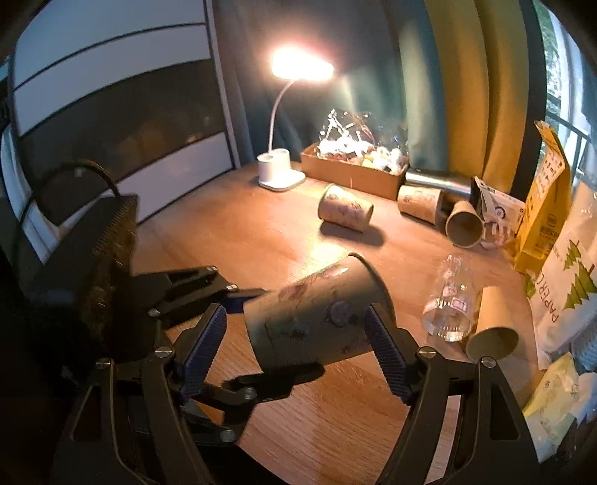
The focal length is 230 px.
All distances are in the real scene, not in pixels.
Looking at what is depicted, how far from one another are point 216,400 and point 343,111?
607mm

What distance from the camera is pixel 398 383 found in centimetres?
6.8

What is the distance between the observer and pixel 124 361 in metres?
0.091

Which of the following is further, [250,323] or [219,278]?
[219,278]

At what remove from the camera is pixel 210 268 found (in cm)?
18.4

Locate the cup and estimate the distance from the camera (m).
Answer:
(317, 321), 0.119 m

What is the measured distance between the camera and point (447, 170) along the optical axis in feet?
1.346

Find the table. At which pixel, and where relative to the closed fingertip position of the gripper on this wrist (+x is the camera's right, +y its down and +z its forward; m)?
[239, 239], offset (-0.103, -0.048, 0.288)

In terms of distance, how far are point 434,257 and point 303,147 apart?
1.576ft

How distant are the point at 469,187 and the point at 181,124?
2.291ft

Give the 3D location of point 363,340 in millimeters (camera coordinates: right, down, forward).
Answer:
(39, 54, 118)

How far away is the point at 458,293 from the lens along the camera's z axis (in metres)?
0.205

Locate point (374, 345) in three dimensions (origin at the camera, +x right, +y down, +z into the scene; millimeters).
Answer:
(38, 48, 99)

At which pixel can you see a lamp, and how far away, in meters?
(278,174), 0.555 meters

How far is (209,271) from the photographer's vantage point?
0.179 m

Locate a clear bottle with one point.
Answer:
[450,299]

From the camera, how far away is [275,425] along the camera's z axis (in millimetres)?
180

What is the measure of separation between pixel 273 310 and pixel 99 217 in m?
0.106

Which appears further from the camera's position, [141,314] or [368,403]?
[368,403]

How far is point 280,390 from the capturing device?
11.2cm

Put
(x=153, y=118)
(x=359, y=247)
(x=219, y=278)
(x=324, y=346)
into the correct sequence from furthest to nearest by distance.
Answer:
(x=153, y=118) > (x=359, y=247) > (x=219, y=278) > (x=324, y=346)
